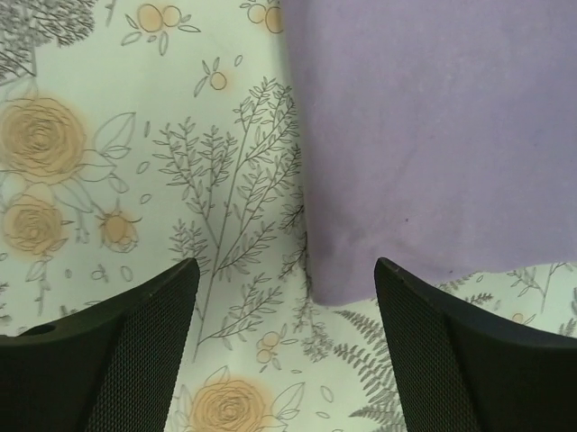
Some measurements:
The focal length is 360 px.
Query: If a hook dragged the purple fabric seen at (437, 105) horizontally until it lined up with the picture's centre, would it move right or left?
(A) left
(B) right
Result: (A)
Query: To centre the floral cloth seen at (151, 139) in the photo, should the camera be panned left or right?
(A) right
(B) left
Result: (B)
